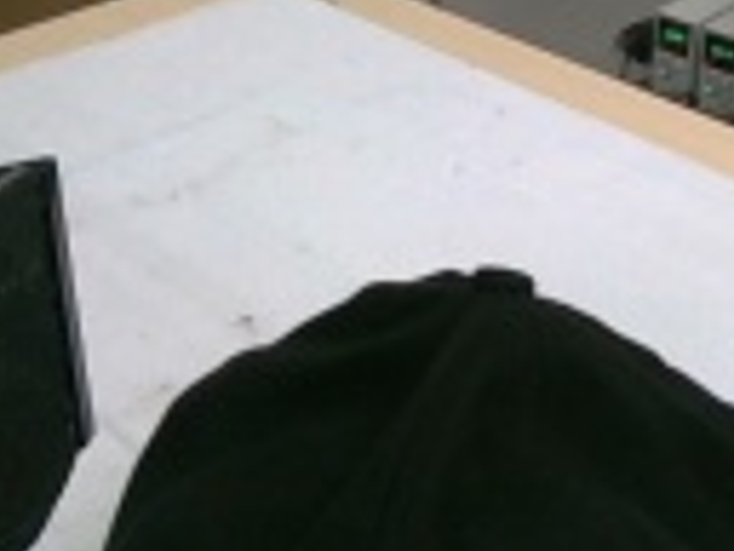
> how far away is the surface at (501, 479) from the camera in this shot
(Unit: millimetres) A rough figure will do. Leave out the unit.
322
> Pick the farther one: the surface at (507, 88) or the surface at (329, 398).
surface at (507, 88)
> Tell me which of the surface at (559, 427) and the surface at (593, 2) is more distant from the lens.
surface at (593, 2)
